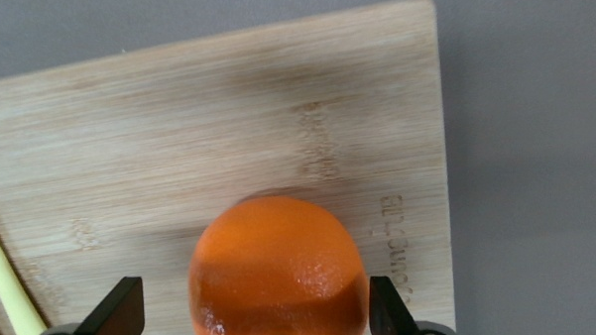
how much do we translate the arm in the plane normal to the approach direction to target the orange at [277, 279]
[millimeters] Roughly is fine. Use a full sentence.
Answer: Centering the claw on the orange at [277, 279] means moving it 9 millimetres right and 16 millimetres up.
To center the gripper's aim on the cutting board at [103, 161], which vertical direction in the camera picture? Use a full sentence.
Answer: For the jaws to point directly at the cutting board at [103, 161], the camera frame direction is up.
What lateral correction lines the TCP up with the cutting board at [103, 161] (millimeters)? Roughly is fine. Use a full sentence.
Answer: In the left-right direction, the cutting board at [103, 161] is displaced from the claw by 73 millimetres left.
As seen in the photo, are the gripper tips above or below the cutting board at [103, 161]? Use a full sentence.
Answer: In the photo, the gripper tips are below the cutting board at [103, 161].
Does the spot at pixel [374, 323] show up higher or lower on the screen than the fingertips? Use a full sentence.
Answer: In the photo, the spot at pixel [374, 323] appears lower than the fingertips.
